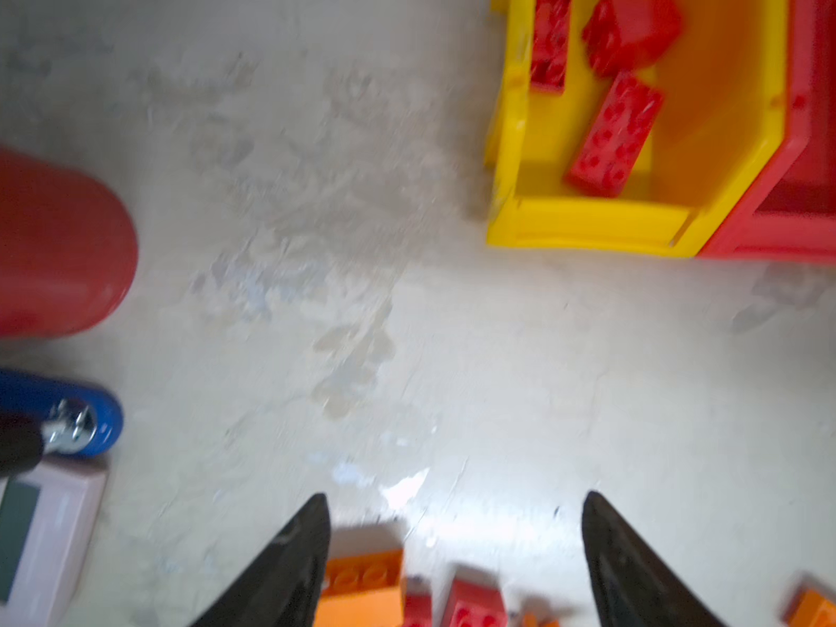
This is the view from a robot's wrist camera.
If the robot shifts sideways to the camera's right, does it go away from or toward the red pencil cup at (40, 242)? away from
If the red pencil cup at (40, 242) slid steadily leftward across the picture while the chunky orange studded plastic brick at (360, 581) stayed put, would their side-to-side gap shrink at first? no
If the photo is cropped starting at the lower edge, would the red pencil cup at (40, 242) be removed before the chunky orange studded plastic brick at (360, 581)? no
